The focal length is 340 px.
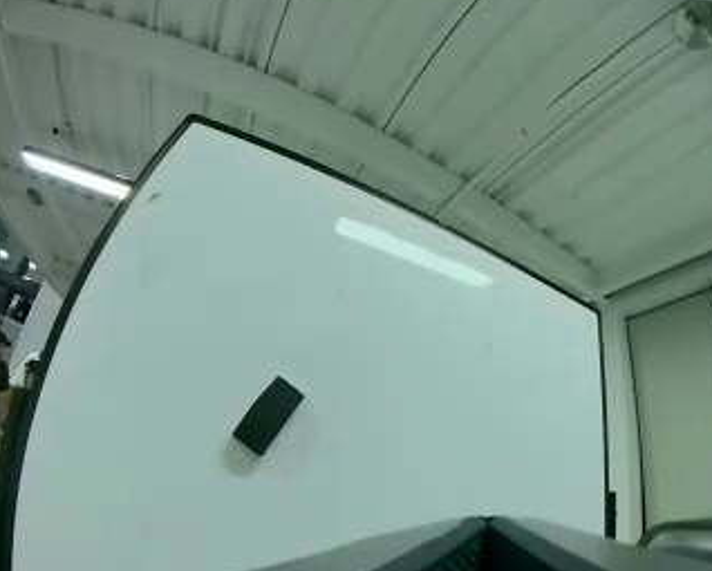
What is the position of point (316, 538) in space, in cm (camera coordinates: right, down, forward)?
(-7.9, 33.7, 40.6)

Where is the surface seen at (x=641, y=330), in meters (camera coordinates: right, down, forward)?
(1.959, 0.242, 1.784)

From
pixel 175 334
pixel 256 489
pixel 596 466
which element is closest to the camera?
pixel 256 489

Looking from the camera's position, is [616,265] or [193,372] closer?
[193,372]

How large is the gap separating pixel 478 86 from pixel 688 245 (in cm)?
163.1

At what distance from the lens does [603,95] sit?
1.19 metres

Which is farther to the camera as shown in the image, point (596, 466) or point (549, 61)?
point (549, 61)

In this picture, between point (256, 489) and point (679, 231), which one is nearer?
point (256, 489)

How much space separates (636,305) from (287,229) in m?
2.37

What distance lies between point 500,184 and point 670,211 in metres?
1.05

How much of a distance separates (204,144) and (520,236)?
5.788 feet

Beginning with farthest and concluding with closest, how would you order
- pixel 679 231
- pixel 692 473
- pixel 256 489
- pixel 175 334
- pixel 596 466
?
1. pixel 679 231
2. pixel 692 473
3. pixel 596 466
4. pixel 175 334
5. pixel 256 489

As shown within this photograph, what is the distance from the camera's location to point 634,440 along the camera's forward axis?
1.48 meters

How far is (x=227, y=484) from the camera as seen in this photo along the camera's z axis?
41.4 centimetres

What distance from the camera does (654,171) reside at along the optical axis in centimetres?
131.8

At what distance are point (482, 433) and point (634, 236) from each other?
1.98m

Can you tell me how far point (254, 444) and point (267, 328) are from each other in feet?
0.54

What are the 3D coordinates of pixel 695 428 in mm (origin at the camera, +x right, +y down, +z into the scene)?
(1905, 781, 1159)

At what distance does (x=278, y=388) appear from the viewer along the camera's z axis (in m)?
0.48

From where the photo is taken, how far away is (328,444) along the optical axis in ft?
1.55

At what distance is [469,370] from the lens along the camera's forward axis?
1.940ft

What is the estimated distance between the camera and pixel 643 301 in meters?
1.77

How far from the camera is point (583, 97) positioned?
1.13m
